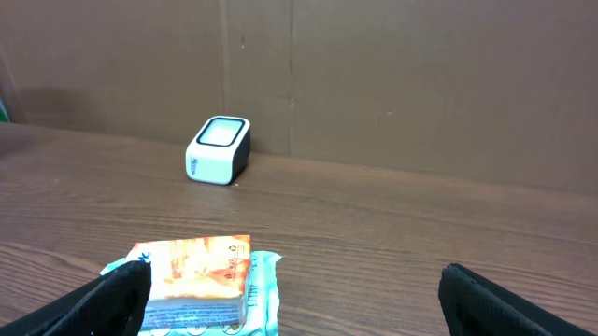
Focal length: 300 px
> The white barcode scanner width? I need it in cm. Use a full sentence.
Edge to edge, the white barcode scanner spans 11.4cm.
> How far into the scene is the white barcode scanner, counting from the camera? I need it in cm. Use a full sentence.
The depth of the white barcode scanner is 52.2cm.
